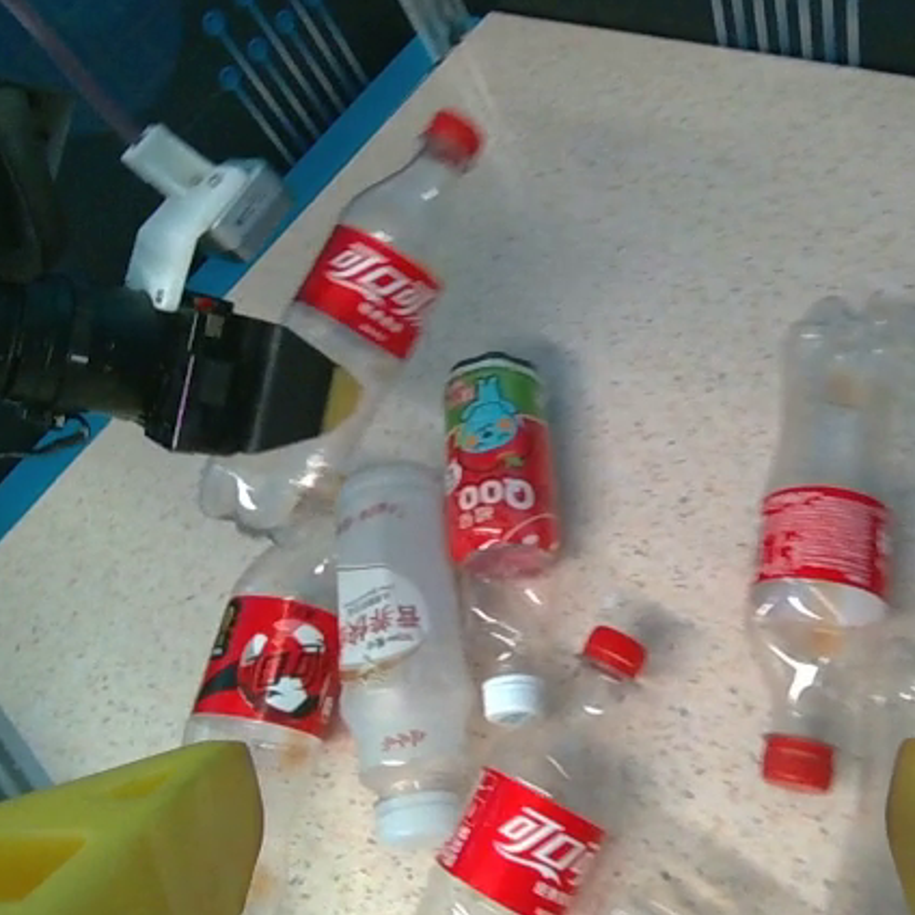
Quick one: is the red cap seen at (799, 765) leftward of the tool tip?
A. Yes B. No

B. No

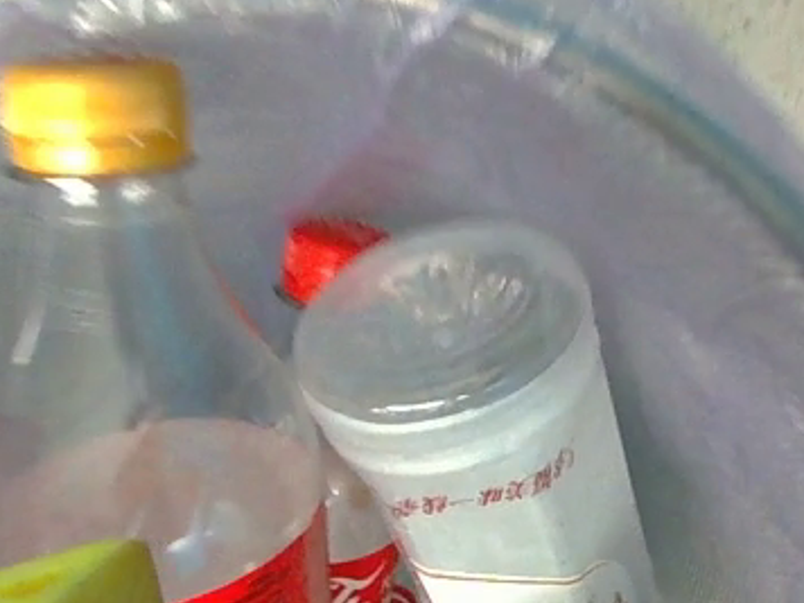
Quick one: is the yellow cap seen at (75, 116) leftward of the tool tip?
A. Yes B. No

A. Yes

